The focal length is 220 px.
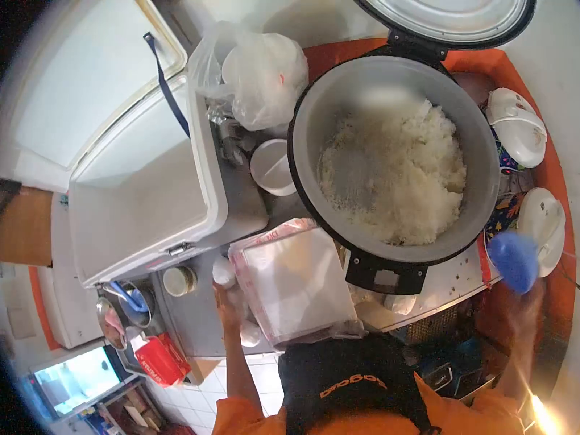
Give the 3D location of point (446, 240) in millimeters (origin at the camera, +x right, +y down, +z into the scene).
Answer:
(256, 38, 300)

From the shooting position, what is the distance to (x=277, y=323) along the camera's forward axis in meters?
0.600

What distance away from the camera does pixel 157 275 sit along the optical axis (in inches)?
28.47

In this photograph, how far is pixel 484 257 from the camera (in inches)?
19.84

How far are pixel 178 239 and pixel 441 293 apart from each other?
69.8 centimetres

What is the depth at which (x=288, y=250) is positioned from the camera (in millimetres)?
604

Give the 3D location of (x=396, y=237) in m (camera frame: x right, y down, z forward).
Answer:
(0.192, 0.036, 0.368)

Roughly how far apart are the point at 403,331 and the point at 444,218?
76.0cm

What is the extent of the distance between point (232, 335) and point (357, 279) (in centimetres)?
42.5

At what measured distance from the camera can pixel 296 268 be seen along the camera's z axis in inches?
23.52

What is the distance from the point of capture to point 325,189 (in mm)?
519

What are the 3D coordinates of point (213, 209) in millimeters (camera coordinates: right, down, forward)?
(-106, -11, 294)

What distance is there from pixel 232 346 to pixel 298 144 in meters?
0.521

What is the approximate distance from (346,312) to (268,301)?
0.734ft

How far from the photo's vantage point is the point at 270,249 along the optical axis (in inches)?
24.19

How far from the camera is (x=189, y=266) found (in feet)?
2.208

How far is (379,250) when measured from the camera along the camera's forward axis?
0.279 metres
